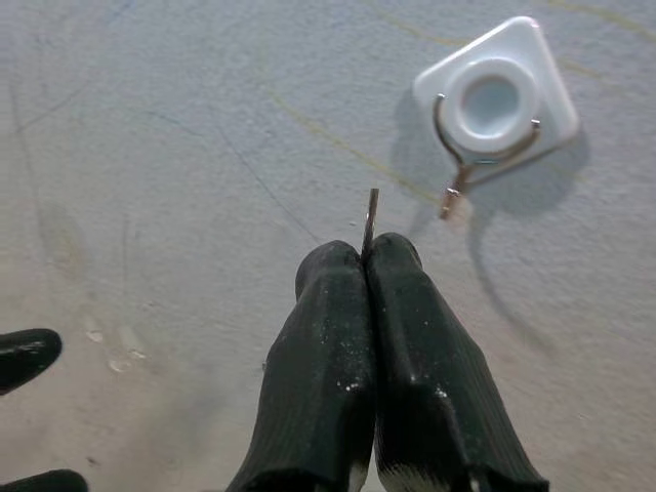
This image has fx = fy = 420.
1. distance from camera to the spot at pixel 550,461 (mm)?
173
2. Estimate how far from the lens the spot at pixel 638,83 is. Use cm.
12.7
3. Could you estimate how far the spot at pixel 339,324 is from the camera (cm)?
6.5
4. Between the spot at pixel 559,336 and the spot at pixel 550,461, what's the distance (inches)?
2.3
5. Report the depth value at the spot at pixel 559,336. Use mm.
158
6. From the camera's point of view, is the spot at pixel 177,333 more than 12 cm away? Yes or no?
Yes.
